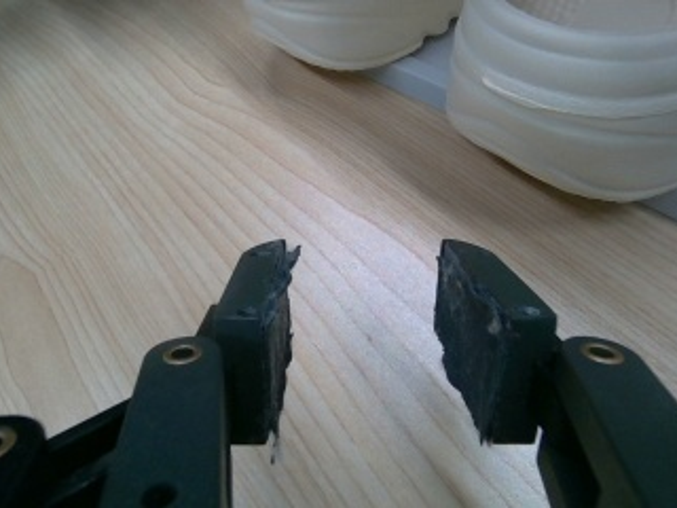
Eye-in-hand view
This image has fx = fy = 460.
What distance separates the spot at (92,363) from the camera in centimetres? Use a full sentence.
The distance from the camera to the spot at (92,363) comes out to 16.3 centimeters.
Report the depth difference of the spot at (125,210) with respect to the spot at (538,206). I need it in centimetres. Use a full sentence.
The camera's distance to the spot at (125,210) is greater than its distance to the spot at (538,206) by 3.5 centimeters.
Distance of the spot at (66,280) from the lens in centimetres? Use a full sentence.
The range from the camera to the spot at (66,280) is 18.5 centimeters.
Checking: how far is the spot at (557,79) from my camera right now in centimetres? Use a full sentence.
The distance from the camera to the spot at (557,79) is 11.4 centimeters.
